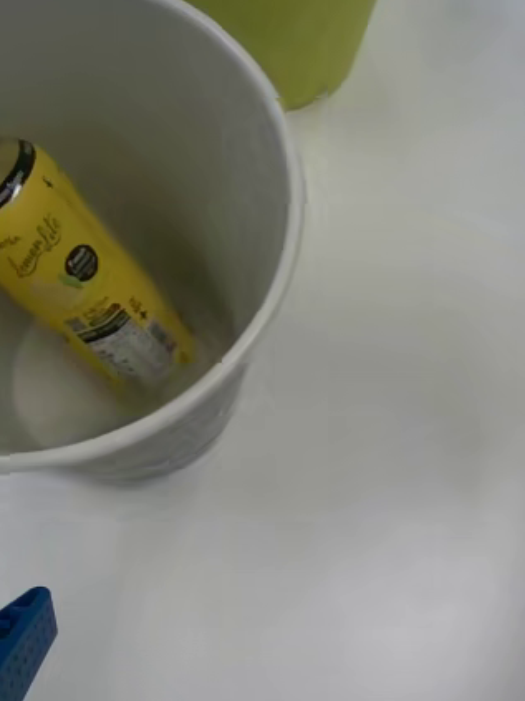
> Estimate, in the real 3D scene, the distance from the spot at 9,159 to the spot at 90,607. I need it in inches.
10.6 inches
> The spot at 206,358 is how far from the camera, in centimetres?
Close to 45.9 centimetres.
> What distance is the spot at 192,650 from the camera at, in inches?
The spot at 192,650 sits about 15.9 inches away.
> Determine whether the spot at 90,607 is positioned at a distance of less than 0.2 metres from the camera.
Nope.
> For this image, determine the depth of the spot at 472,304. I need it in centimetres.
Around 49.2 centimetres.
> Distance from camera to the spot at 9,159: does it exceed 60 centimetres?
Nope.
